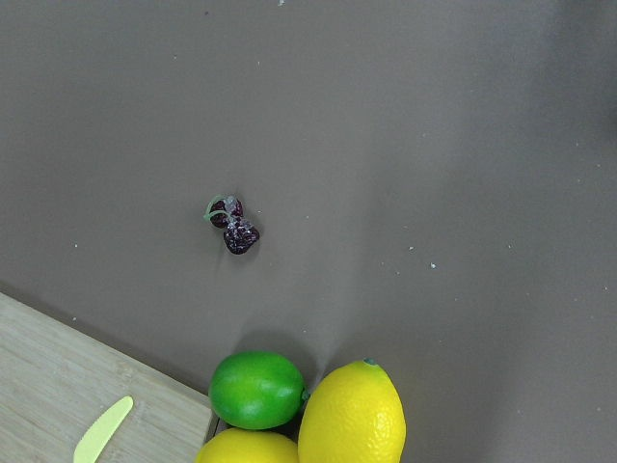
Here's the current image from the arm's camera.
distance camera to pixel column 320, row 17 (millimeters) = 362
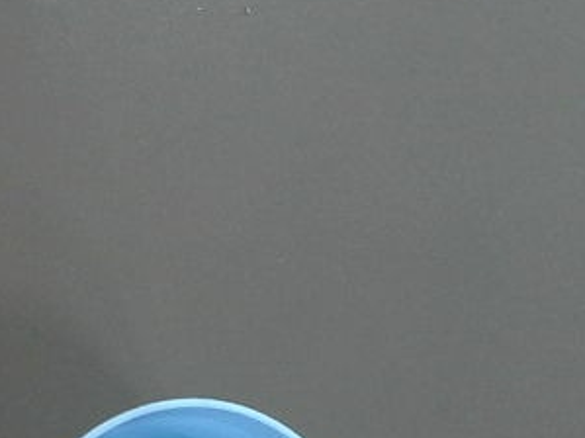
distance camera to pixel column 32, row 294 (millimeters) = 265
